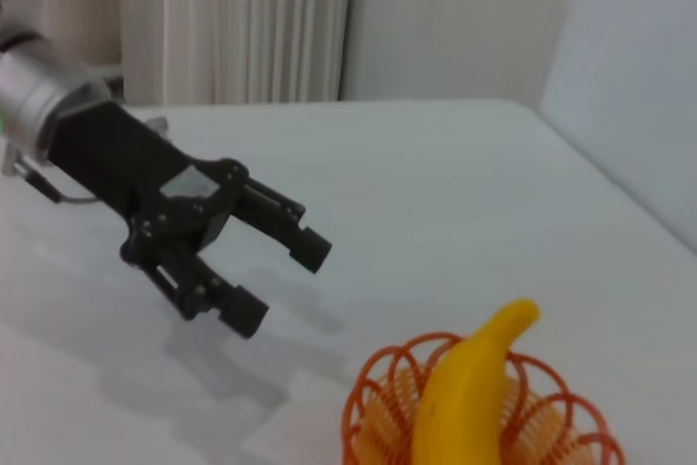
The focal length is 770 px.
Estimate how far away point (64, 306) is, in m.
0.463
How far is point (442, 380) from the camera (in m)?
0.356
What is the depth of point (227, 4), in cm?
201.0
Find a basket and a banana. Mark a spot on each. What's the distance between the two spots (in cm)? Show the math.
Basket: at (553, 429), depth ≈ 36.5 cm
Banana: at (458, 423), depth ≈ 33.3 cm
Offset across the image ≈ 5.3 cm
Depth offset = 36.5 - 33.3 = 3.2 cm
Straight-line distance = sqrt(offset across the image^2 + depth offset^2) = sqrt(5.3^2 + 3.2^2) = 6.2 cm
